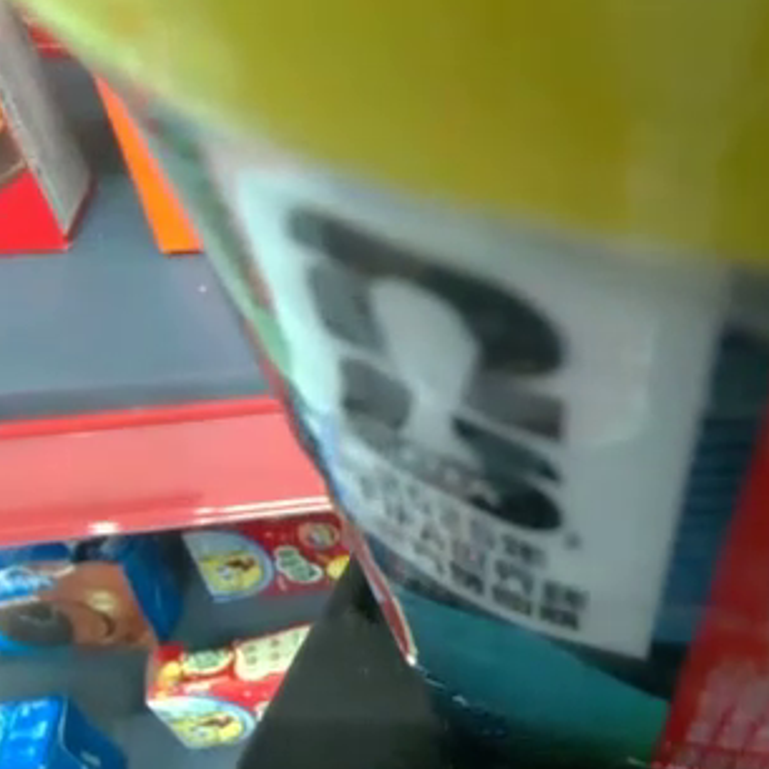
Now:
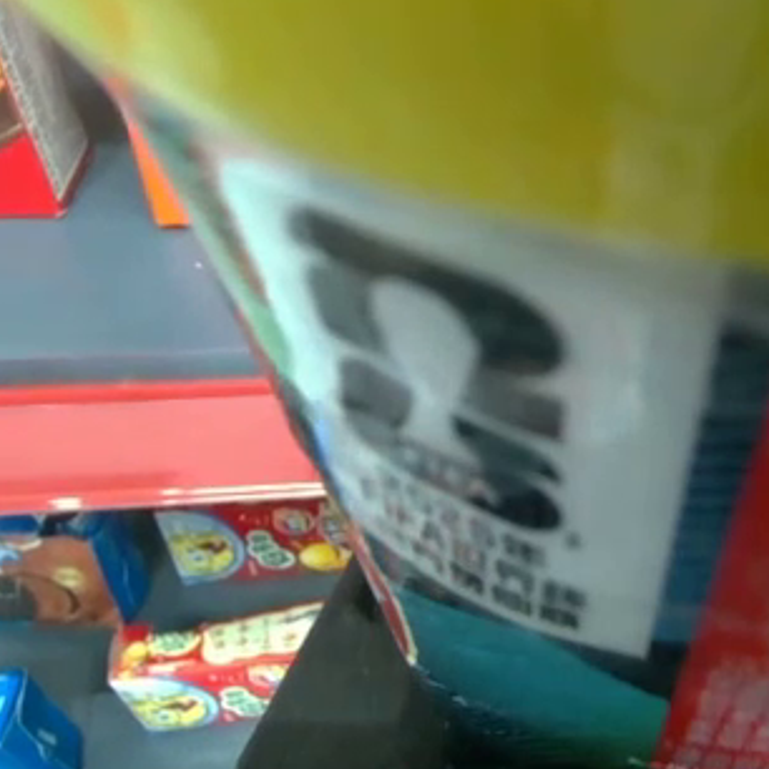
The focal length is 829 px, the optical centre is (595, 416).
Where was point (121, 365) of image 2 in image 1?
[133, 393]
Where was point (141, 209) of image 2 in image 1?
[146, 238]
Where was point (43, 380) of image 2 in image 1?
[58, 412]
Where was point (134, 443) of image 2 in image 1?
[149, 469]
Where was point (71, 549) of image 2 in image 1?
[103, 573]
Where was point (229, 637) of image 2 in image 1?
[261, 652]
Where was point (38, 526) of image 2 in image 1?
[70, 553]
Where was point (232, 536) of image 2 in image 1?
[260, 553]
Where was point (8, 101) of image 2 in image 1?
[9, 140]
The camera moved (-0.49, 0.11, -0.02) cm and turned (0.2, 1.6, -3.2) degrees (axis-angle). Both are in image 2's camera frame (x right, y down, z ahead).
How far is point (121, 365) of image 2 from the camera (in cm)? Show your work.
Same point in image 1: (133, 393)
Lens distortion: small
Without the rotation = (133, 393) rotated by (-0.2, -1.6, 3.2) degrees = (104, 369)
Parallax in x = 104 − 121 = -17 px
Pixels from centre = 104 − 595 = -491 px
Depth = (focal length × move right − pixels from centre × move ahead) ÷ parallax = (829 × (-0.49) − (-491) × (-0.02)) ÷ (-17) = (-406.21 − 9.82) ÷ (-17) = -416.03 ÷ (-17) = 24.5 cm
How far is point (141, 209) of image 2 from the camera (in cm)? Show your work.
Same point in image 1: (146, 238)
Lens distortion: small
Without the rotation = (146, 238) rotated by (-0.2, -1.6, 3.2) degrees = (127, 212)
Parallax in x = 127 − 141 = -14 px
Pixels from centre = 127 − 595 = -468 px
Depth = (focal length × move right − pixels from centre × move ahead) ÷ parallax = (829 × (-0.49) − (-468) × (-0.02)) ÷ (-14) = (-406.21 − 9.36) ÷ (-14) = -415.57 ÷ (-14) = 29.7 cm
